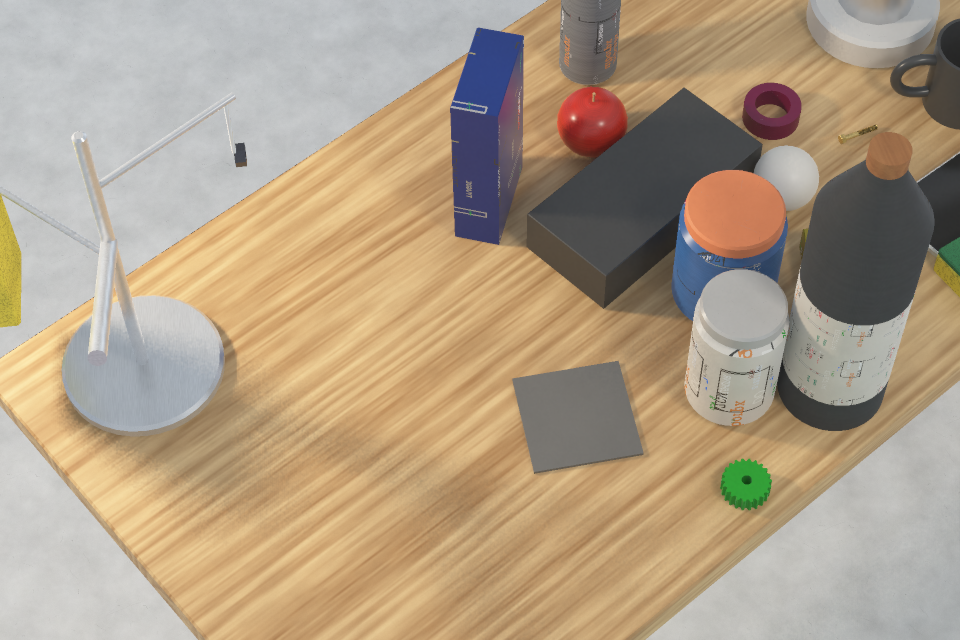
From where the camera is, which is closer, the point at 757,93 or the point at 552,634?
the point at 552,634

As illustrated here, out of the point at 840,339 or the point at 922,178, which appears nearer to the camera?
the point at 840,339

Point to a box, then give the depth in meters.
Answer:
(487, 135), 1.599 meters

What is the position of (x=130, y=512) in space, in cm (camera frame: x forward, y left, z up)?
(157.9, 27.8, -15.3)

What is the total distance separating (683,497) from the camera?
5.186ft

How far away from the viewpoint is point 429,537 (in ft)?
5.129

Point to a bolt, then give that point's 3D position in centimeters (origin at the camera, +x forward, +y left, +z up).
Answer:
[856, 134], at (177.7, -33.7, 16.6)

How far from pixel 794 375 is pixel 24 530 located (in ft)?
3.855

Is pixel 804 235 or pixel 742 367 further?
pixel 804 235

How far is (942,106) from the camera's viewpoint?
177.2 cm

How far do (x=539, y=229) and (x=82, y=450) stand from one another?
0.421 metres

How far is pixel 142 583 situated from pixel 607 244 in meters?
0.954

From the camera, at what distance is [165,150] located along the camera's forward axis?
2.738 meters

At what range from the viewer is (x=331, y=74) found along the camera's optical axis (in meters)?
2.811

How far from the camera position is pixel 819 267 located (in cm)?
145.8

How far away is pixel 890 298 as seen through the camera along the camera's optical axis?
1459mm

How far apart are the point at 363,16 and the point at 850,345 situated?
4.948ft

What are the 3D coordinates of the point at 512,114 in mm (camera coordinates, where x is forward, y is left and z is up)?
(1647, -27, 171)

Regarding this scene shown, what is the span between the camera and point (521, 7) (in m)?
2.878
